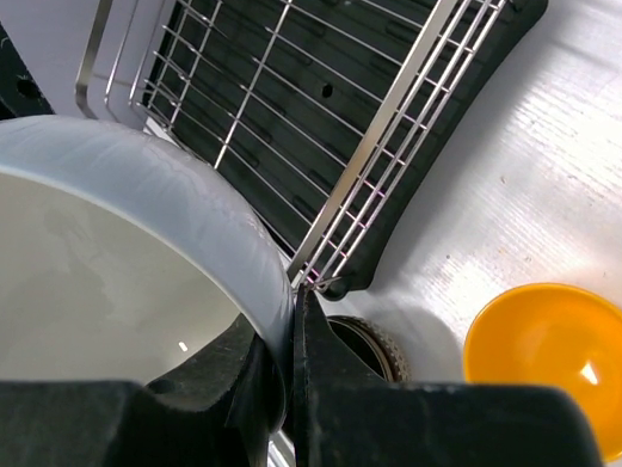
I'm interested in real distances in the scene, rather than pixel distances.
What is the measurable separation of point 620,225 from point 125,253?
315 mm

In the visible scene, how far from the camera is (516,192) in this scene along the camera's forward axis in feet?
1.185

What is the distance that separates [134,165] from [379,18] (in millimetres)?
375

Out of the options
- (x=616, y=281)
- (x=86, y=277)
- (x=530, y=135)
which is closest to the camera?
(x=86, y=277)

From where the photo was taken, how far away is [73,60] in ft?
2.096

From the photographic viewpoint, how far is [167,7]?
574 millimetres

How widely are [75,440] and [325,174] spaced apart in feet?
1.394

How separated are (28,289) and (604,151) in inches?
13.78

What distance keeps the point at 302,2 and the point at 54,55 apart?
0.369 meters

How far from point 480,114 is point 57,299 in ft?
1.104

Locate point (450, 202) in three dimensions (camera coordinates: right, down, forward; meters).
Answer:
(0.117, -0.026, 0.395)

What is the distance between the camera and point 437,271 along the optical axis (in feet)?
1.315

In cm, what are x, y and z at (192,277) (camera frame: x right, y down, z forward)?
(-3.9, 1.5, 15.5)

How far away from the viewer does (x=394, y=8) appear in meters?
0.402

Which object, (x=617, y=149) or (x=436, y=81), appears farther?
(x=436, y=81)

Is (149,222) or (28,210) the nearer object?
(149,222)

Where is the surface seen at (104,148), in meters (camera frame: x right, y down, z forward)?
(-0.043, -0.017, 0.096)

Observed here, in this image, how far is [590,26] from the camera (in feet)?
1.087

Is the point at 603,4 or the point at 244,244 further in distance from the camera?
the point at 603,4

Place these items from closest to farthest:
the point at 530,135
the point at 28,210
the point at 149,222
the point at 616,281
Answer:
the point at 149,222 → the point at 28,210 → the point at 616,281 → the point at 530,135

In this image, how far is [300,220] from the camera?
0.463m

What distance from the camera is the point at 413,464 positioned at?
0.099 feet

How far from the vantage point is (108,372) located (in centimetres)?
16.6
